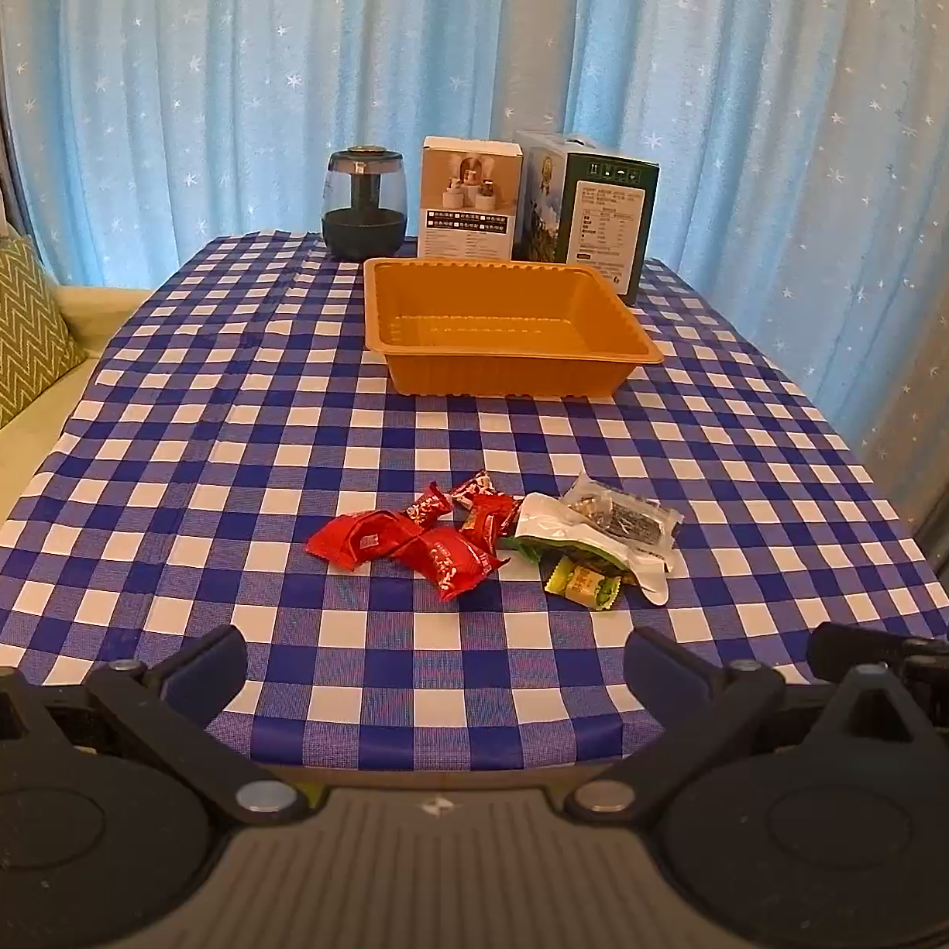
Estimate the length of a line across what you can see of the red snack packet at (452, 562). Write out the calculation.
Real size ≈ 4.7 cm
Endpoints: (421, 535), (477, 585)
Apparent size = √((477 - 421)² + (585 - 535)²) = 75 px
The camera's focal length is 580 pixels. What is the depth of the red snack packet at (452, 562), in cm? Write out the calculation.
Distance from the camera = focal length · real size / apparent size = 580 · 4.7 / 75 = 36.3 cm
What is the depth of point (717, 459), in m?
0.50
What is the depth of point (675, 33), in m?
0.67
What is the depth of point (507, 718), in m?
0.30
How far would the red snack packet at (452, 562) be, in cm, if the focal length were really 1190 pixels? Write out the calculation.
Distance from the camera = focal length · real size / apparent size = 1190 · 4.7 / 75 = 74.6 cm
